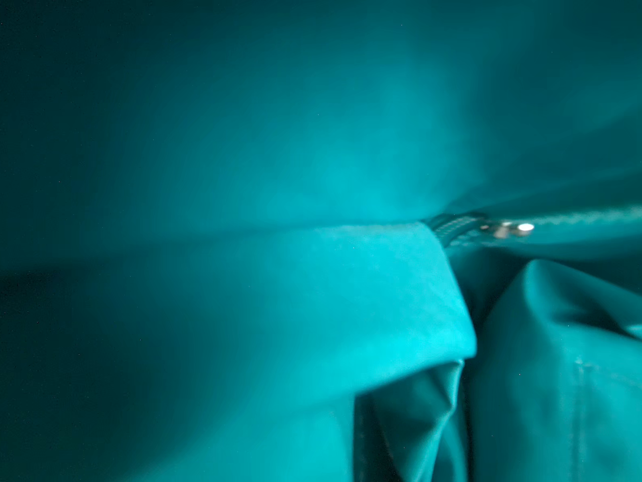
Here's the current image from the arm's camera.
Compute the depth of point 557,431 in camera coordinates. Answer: roughly 7.0 cm
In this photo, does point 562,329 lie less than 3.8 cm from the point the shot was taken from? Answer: no
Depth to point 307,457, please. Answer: roughly 6.1 cm
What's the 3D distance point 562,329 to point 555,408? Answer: roughly 2.1 cm
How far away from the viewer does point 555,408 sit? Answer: roughly 7.1 cm
